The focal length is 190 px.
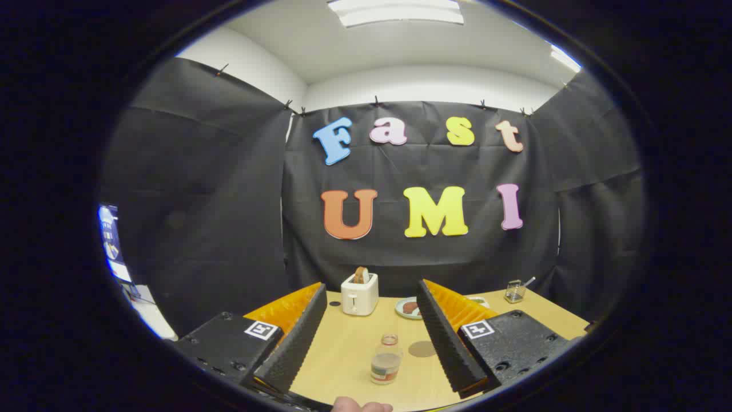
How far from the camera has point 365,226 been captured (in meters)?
0.983

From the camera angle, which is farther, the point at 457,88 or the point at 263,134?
the point at 457,88

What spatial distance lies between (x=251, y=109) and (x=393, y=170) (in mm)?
1014

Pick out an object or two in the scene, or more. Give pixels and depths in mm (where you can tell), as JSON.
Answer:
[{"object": "plate", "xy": [400, 309], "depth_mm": 679}, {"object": "white toaster", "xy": [359, 293], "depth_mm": 646}, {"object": "round coaster", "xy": [422, 348], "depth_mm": 411}, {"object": "bottle", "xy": [386, 361]}, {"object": "small glass container", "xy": [514, 291]}, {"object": "wooden table", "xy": [343, 355]}]

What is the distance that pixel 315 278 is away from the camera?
100.1 cm

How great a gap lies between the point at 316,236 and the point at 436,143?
0.948 meters

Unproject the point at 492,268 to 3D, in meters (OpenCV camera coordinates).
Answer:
(0.672, 0.350, 0.847)

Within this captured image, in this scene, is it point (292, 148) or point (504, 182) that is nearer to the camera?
point (504, 182)

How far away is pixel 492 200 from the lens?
2.962 ft

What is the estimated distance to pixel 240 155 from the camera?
2.623ft

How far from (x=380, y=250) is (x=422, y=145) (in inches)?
28.98

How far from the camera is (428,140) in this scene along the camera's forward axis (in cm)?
103.3

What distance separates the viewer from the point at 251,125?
0.838 metres

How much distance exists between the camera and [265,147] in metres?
0.950

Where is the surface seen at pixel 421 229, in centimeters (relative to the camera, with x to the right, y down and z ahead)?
(25.9, 9.7, 93.8)

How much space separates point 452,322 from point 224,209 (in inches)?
39.39

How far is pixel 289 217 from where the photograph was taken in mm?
1032

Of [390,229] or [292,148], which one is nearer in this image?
[390,229]
